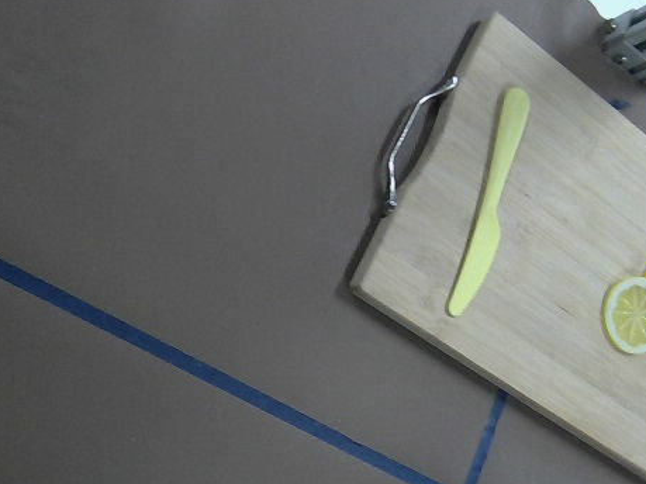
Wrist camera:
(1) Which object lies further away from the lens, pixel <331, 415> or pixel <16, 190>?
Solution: pixel <331, 415>
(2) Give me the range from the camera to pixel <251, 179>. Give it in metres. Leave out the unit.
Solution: 0.424
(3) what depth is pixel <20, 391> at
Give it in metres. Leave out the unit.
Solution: 0.357
